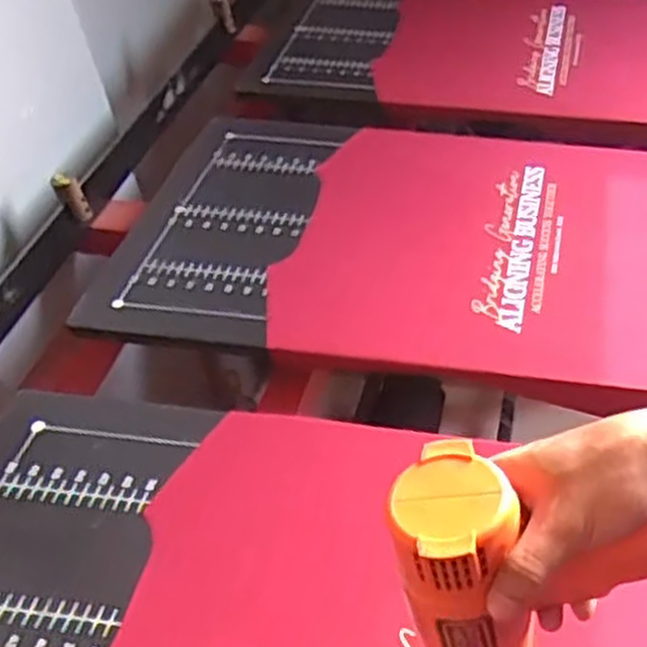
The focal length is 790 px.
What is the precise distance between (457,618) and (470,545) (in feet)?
0.191

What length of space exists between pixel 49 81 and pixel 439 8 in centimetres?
62.4

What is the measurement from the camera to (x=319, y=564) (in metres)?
0.620

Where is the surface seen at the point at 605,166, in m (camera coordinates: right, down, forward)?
(0.361, -0.201, 0.967)

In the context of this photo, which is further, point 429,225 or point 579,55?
point 579,55

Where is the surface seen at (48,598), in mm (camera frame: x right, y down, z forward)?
(-194, 202, 623)

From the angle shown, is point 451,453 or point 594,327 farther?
point 594,327

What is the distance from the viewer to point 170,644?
1.906 feet

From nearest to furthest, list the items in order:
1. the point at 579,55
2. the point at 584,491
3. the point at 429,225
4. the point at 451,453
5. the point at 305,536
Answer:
the point at 584,491 → the point at 451,453 → the point at 305,536 → the point at 429,225 → the point at 579,55

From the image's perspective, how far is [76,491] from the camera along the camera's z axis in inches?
27.01

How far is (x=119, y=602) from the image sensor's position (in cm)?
61.2

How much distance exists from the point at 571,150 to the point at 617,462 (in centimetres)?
72.4

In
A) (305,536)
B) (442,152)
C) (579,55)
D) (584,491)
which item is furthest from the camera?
(579,55)

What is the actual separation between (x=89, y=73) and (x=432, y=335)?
0.610 m

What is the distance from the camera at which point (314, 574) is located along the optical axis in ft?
2.016

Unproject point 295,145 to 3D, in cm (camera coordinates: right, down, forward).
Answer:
(-2.7, -23.0, 106.4)

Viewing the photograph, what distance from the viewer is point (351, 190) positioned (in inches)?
38.41

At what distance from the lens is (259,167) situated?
102.3cm

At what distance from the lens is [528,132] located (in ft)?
3.557

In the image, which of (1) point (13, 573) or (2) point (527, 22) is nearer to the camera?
(1) point (13, 573)

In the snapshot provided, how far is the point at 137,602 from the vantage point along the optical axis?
60.7 centimetres

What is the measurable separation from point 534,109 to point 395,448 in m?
0.612

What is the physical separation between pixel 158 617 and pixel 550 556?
0.347 metres
